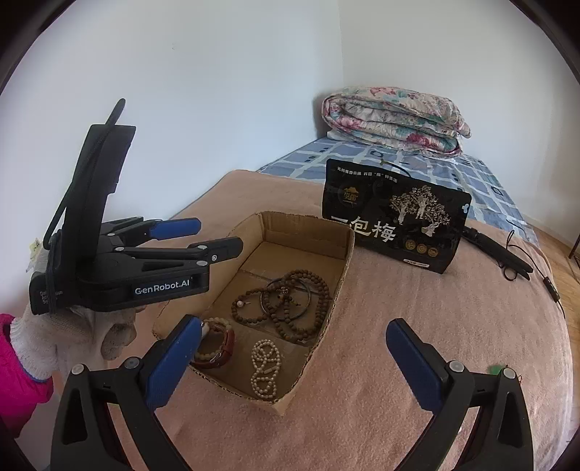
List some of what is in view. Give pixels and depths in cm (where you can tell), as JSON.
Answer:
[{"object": "black snack bag", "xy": [395, 214], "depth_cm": 31.7}, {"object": "dark bangle", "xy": [266, 303]}, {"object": "white pearl strand", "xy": [266, 366]}, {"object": "open cardboard box", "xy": [346, 254]}, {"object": "brown bead necklace", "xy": [308, 319]}, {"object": "folded floral quilt", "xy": [395, 120], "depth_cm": 84.0}]

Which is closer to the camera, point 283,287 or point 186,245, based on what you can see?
point 283,287

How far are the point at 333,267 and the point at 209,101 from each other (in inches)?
21.13

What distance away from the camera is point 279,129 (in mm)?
796

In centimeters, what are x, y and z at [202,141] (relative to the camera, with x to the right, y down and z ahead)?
(-24.0, -29.8, 51.6)

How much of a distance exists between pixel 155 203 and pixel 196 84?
0.325 metres

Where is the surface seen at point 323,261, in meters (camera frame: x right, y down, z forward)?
(0.050, 0.016, 0.351)

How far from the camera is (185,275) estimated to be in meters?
0.121

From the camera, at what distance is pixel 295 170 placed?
711mm

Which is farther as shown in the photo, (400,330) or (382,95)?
(382,95)

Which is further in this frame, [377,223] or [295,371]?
[377,223]

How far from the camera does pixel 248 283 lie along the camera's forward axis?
0.326m

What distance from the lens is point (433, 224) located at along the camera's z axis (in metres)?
0.287

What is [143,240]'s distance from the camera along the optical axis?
17.6 cm

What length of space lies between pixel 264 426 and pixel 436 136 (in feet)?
3.918

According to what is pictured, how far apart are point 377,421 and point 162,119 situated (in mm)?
657

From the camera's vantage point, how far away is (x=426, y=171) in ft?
2.367

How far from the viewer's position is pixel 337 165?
0.328 m
